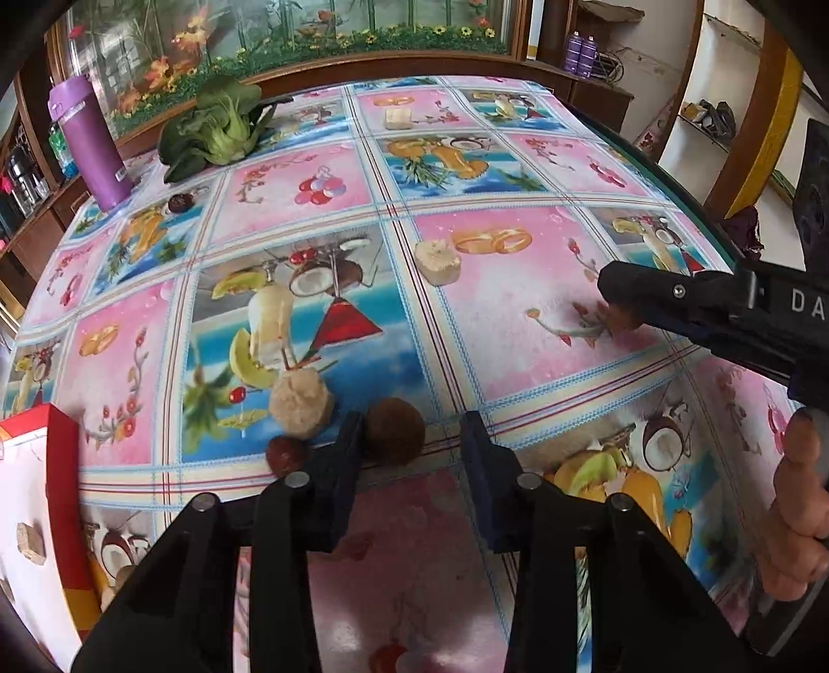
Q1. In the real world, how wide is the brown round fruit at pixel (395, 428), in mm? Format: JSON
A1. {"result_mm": 21}

